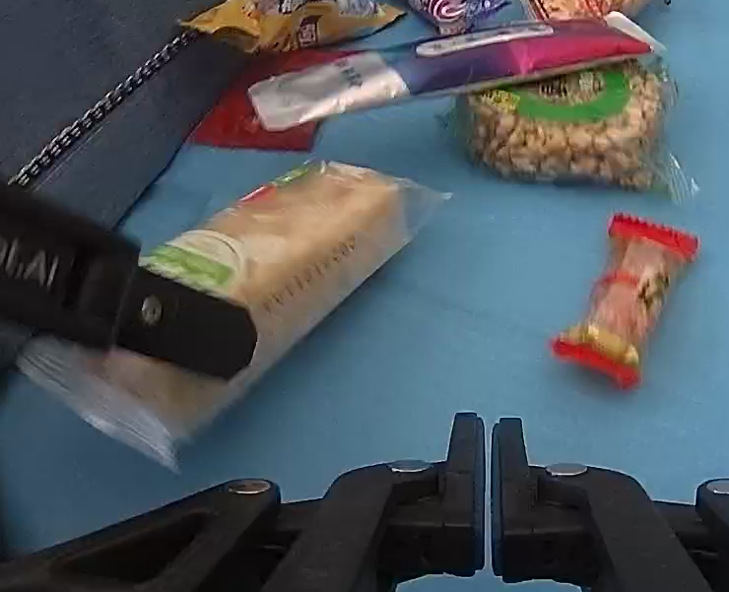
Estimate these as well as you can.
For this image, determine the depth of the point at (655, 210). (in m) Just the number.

0.249

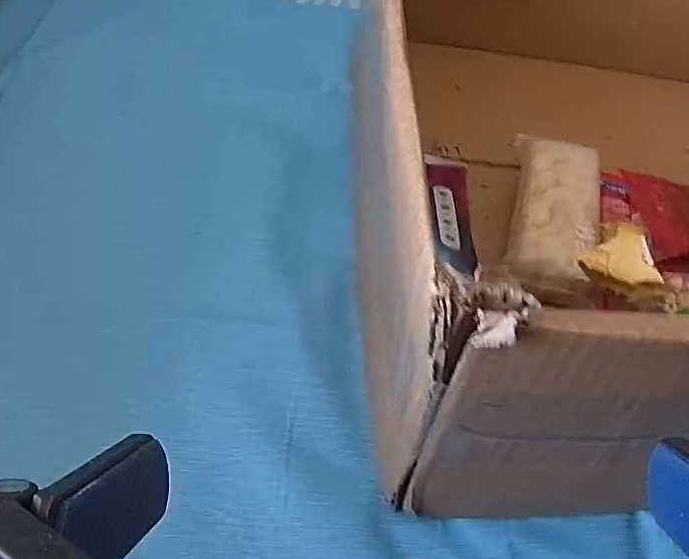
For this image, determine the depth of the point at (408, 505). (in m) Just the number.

0.286

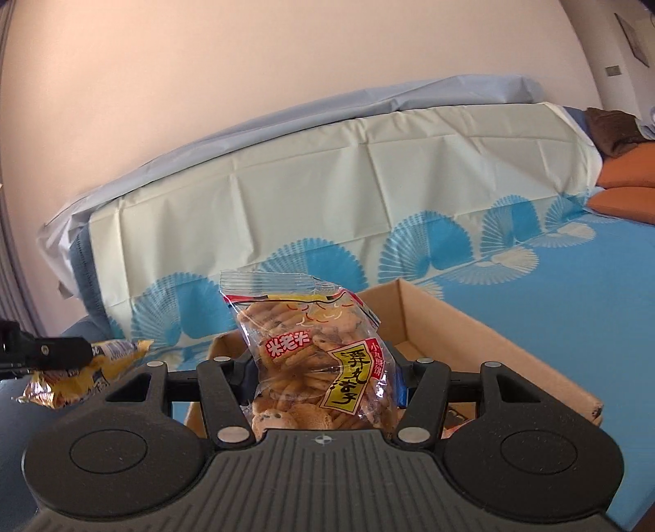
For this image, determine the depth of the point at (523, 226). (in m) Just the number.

0.743

